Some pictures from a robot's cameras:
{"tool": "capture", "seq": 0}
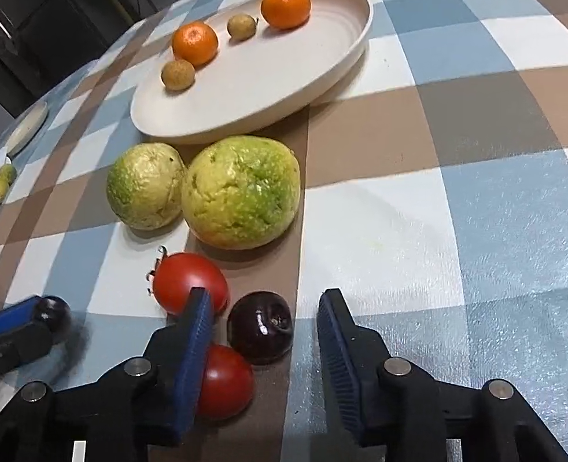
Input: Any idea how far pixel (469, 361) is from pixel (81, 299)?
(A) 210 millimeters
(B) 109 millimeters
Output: (A)
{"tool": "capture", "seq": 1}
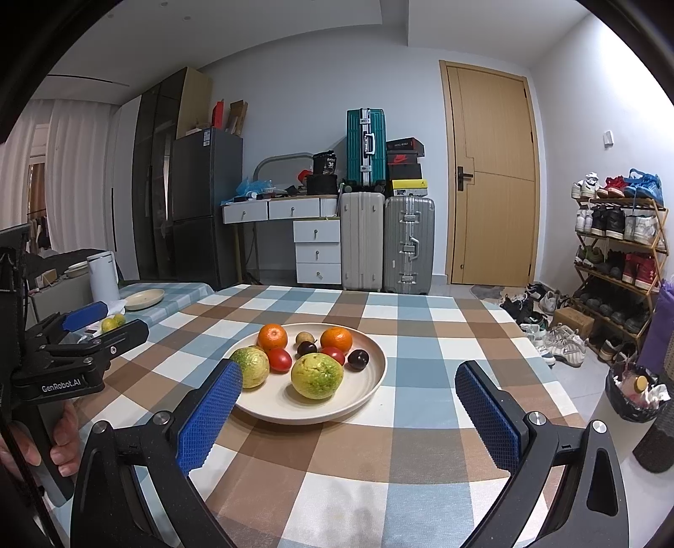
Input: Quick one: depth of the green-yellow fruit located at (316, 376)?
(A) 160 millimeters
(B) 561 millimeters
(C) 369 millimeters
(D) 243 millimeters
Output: (D)
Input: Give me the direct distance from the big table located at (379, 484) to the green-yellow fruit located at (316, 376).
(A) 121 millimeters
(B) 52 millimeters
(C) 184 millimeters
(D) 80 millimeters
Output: (A)
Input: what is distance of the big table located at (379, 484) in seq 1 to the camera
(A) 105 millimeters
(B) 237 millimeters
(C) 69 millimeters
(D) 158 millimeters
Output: (D)
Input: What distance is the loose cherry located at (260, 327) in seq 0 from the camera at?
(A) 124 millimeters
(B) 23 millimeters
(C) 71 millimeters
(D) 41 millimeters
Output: (A)
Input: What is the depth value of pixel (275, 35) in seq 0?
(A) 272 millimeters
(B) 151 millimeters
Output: (A)
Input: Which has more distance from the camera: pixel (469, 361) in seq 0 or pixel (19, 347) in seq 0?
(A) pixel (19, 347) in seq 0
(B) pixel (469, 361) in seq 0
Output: (A)
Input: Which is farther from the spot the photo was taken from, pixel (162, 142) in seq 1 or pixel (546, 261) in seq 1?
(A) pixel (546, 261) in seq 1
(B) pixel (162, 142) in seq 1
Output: (A)
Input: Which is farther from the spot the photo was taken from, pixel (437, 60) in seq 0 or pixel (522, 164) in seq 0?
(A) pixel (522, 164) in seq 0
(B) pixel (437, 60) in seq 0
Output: (B)
